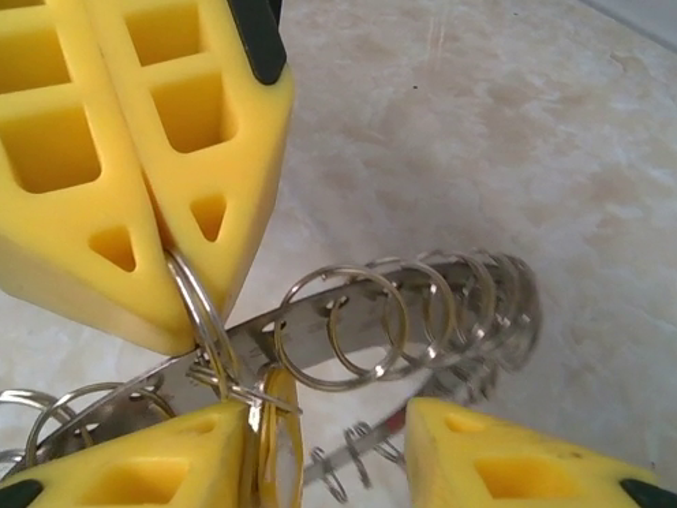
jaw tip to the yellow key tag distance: 1.5 cm
